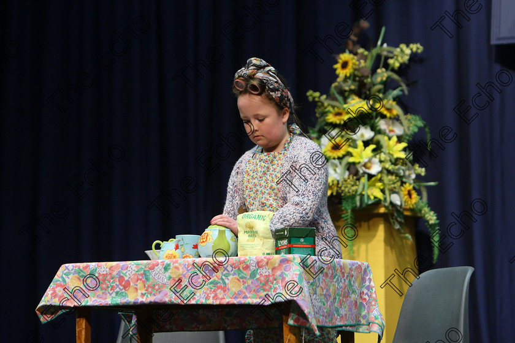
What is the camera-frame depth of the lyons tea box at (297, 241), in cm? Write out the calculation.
Edge pixels: (274, 241), (315, 241)
Physical size parallel to the image plane ≈ 15.0 cm
Size in pixels = 315 - 274 = 41 px
Focal length ≈ 3150 px
Depth = focal length · physical size / size in pixels = 3150 · 15.0 / 41 = 1152.4 cm
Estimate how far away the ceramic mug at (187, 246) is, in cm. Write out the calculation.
Edge pixels: (175, 237), (200, 237)
Physical size parallel to the image plane ≈ 9.3 cm
Size in pixels = 200 - 175 = 25 px
Depth = focal length · physical size / size in pixels = 3150 · 9.3 / 25 = 1171.8 cm
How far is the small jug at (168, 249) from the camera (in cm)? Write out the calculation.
Edge pixels: (152, 251), (184, 247)
Physical size parallel to the image plane ≈ 12.0 cm
Size in pixels = √((184 - 152)² + (251 - 247)²) = 32 px
Depth = focal length · physical size / size in pixels = 3150 · 12.0 / 32 = 1181.2 cm
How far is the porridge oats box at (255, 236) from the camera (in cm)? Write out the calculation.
Edge pixels: (256, 210), (256, 255)
Physical size parallel to the image plane ≈ 16.8 cm
Size in pixels = 255 - 210 = 45 px
Depth = focal length · physical size / size in pixels = 3150 · 16.8 / 45 = 1176.0 cm
